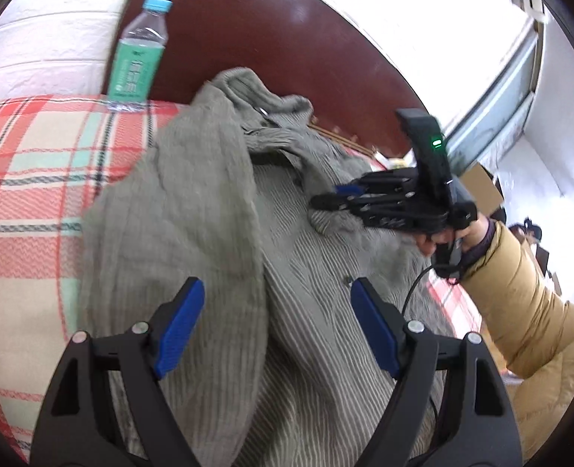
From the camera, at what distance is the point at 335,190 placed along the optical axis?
0.771 ft

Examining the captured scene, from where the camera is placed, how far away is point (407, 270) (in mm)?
303

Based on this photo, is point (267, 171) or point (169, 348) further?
point (267, 171)

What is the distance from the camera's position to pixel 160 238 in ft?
0.48

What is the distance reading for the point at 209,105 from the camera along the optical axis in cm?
22.4

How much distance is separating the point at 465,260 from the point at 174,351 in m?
0.27

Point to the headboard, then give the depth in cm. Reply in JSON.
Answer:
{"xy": [304, 50], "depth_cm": 27.6}

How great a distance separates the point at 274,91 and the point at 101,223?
1.069 feet

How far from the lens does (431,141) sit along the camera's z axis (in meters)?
0.15

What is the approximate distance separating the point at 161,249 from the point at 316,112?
0.39m

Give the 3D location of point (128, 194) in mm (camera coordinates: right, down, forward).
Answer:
(-125, -30, 148)

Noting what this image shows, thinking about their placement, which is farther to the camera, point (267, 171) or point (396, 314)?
point (267, 171)

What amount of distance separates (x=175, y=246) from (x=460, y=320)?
59.5 centimetres

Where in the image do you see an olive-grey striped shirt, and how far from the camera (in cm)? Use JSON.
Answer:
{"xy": [210, 218], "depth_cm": 16.6}

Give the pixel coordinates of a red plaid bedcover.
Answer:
(34, 166)

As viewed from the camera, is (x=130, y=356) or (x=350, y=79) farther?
(x=350, y=79)

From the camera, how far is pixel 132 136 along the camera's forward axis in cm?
20.4

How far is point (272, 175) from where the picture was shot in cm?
27.2

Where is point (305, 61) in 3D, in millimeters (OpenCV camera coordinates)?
(32, -277, 295)

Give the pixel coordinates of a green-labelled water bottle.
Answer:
(137,57)

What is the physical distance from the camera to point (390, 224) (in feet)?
0.61
